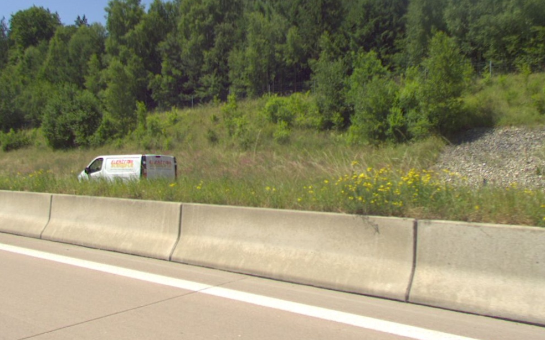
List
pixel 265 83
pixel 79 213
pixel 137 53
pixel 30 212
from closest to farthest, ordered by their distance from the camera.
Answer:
pixel 79 213 < pixel 30 212 < pixel 265 83 < pixel 137 53

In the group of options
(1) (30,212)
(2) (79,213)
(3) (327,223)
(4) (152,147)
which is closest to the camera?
(3) (327,223)

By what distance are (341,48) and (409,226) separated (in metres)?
51.0

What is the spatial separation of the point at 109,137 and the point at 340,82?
84.4 feet

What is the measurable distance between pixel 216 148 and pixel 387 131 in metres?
14.4

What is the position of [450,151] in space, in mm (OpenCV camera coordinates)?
(10277, -1071, 33440)

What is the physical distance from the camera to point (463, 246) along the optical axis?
221 inches

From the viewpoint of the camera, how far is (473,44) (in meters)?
47.2

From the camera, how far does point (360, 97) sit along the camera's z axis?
1461 inches

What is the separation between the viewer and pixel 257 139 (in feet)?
139

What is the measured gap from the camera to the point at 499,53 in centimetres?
4430

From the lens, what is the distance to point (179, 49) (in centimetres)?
6470

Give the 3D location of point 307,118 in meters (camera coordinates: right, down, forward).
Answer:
(2.76, -4.21, 45.81)

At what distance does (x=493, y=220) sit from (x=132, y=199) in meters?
5.68

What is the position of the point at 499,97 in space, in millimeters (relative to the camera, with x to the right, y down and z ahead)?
(14841, -4729, 37852)

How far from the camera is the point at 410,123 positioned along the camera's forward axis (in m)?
35.9

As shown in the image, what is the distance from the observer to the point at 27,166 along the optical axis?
57.1 m

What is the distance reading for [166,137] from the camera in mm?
49780

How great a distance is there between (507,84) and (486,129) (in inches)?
257

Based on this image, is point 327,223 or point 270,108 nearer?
point 327,223

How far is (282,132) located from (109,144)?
21.7 meters

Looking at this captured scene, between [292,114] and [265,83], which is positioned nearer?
[292,114]

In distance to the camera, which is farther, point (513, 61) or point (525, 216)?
point (513, 61)
